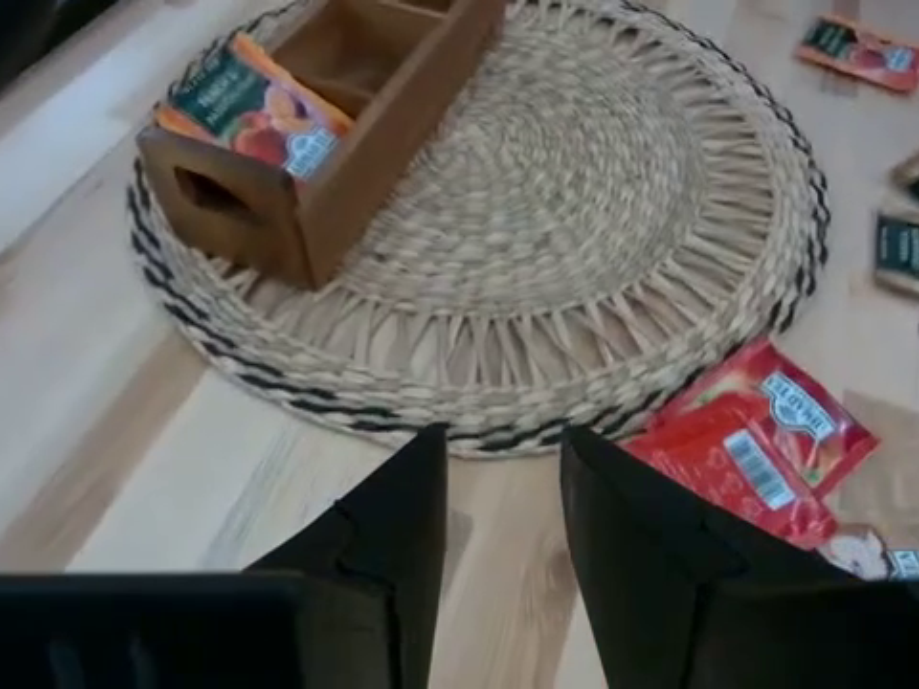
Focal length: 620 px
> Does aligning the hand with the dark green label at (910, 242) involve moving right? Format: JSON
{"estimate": true}
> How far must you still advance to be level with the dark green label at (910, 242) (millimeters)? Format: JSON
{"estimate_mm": 221}
